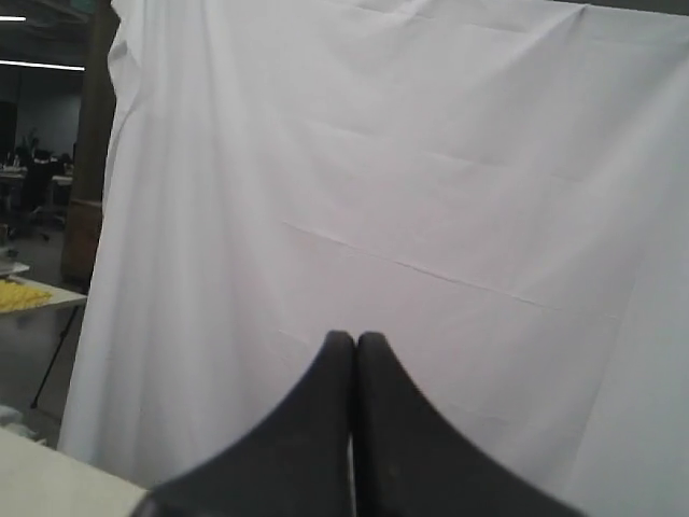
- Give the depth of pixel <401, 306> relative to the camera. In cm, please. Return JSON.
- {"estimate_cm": 115.4}
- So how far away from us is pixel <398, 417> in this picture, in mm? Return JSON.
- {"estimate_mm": 81}
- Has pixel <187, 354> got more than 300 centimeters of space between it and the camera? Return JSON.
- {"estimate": false}
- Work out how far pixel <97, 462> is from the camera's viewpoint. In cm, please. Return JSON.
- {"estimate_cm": 139.0}
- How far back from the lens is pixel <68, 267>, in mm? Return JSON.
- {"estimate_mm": 4083}
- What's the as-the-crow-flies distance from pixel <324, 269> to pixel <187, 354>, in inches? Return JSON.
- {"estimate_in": 16.1}
